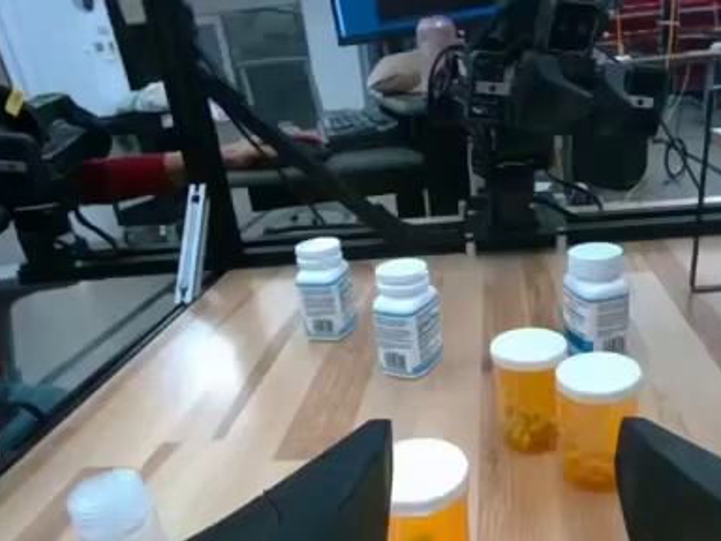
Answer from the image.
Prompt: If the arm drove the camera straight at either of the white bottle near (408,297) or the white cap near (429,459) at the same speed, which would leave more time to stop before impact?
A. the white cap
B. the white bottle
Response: B. the white bottle

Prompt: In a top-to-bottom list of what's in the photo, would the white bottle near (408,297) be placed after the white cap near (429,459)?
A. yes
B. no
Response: B. no

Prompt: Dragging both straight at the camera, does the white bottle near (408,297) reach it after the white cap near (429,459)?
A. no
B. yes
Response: B. yes

